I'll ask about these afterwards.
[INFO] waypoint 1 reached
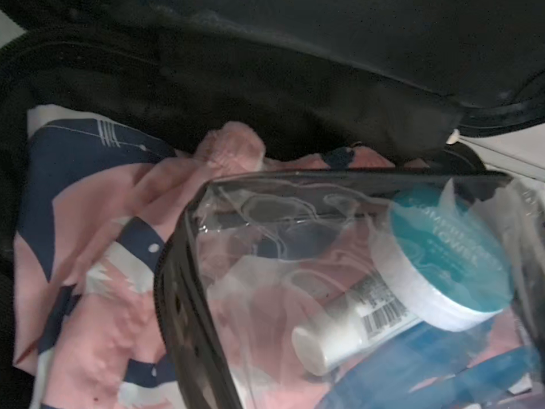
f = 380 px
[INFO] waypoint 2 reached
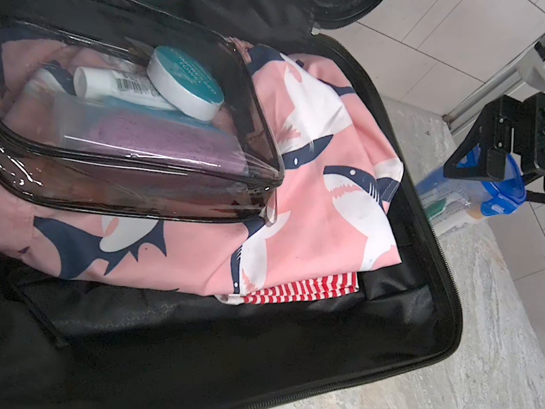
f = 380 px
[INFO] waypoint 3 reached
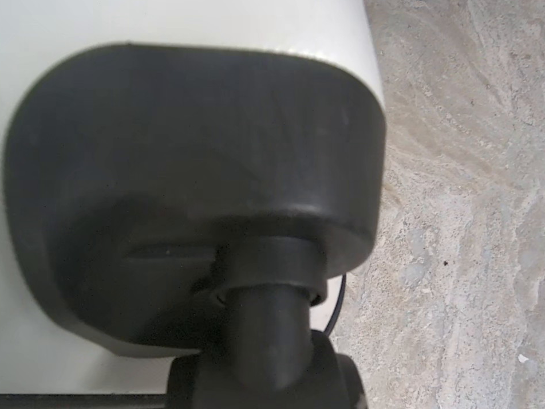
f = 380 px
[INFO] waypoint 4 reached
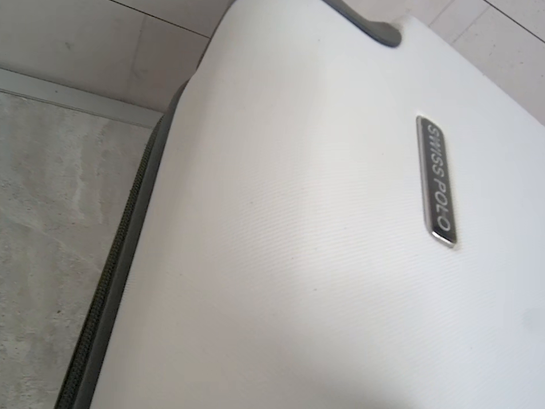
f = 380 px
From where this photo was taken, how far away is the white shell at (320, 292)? 0.100 m.
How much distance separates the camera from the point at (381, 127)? 0.151 m.
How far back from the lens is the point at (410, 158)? 0.151 m.
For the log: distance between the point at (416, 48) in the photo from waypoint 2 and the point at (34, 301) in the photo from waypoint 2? 0.625 m.
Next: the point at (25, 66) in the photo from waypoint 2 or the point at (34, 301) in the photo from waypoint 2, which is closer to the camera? The point at (34, 301) in the photo from waypoint 2.
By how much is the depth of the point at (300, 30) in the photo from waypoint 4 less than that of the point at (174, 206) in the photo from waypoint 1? 0.035 m.
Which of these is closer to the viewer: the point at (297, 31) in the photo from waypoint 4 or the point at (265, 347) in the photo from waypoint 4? The point at (265, 347) in the photo from waypoint 4.
